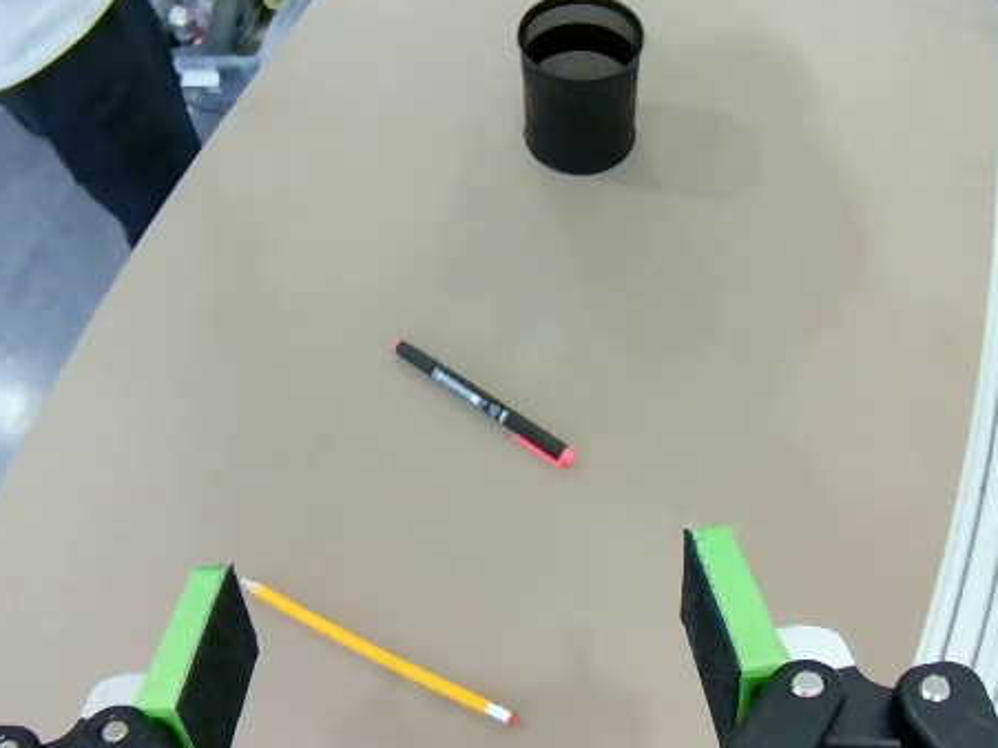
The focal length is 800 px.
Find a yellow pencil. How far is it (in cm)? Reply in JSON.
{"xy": [288, 605], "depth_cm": 45.3}
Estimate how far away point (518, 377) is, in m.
0.503
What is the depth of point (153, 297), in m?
0.565
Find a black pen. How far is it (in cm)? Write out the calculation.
Location: (549, 448)
Edge pixels: (396, 345), (572, 463)
Size in pixels = sqrt((572 - 396)^2 + (463 - 345)^2) = 212 px
True size ≈ 13.5 cm
Distance from the camera = focal length * true size / size in pixels = 800 * 13.5 / 212 = 50.9 cm
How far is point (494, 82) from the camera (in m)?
0.608
